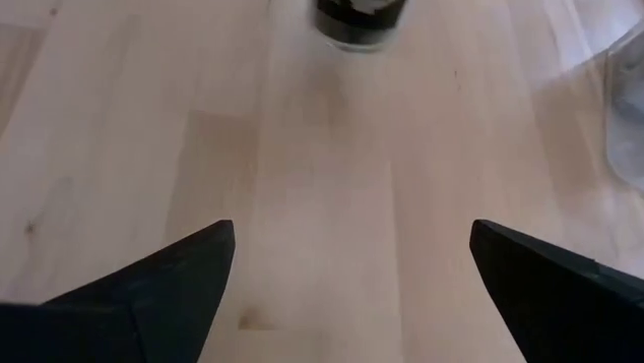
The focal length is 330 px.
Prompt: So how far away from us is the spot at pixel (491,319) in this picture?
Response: 21.1 centimetres from the camera.

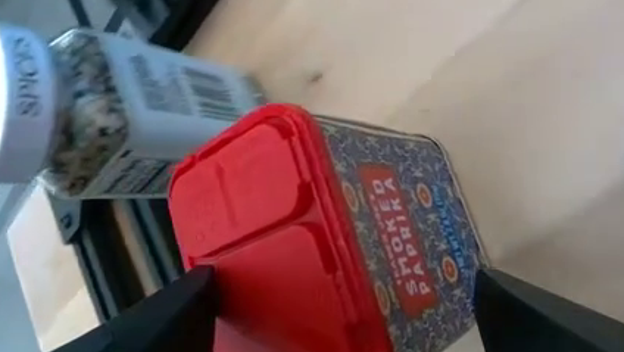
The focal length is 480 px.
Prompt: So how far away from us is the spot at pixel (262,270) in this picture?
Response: 9.5 centimetres from the camera.

